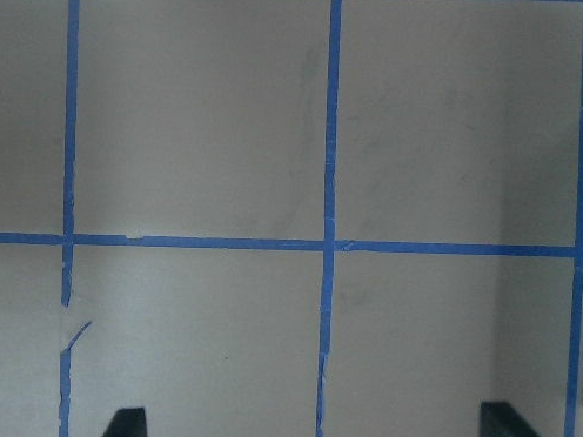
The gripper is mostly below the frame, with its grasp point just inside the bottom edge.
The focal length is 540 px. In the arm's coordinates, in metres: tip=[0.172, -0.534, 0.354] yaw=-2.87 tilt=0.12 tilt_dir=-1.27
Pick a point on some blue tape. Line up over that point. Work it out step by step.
Blue tape: at (64, 408)
Going straight down, the gripper lands at: (285, 289)
Offset right in the picture ≈ -0.213 m
Offset up in the picture ≈ -0.111 m
Picture right, in the arm's axes = (cos(yaw), sin(yaw)) = (cos(-2.87), sin(-2.87)) = (-0.963, -0.268)
Picture up, in the arm's axes = (-sin(yaw), cos(yaw)) = (0.268, -0.963)
Move = offset right × picture right + offset up × picture up = -0.213 × (-0.963, -0.268) + (-0.111) × (0.268, -0.963) = (0.175, 0.164) m
New position = tip + move = (0.172, -0.534) + (0.175, 0.164) = (0.347, -0.370) m
Length of the move = √(0.175² + 0.164²) = 0.240 m
Lined up before the move (within 0.02 m)? 0.240 ≥ 0.02, so no
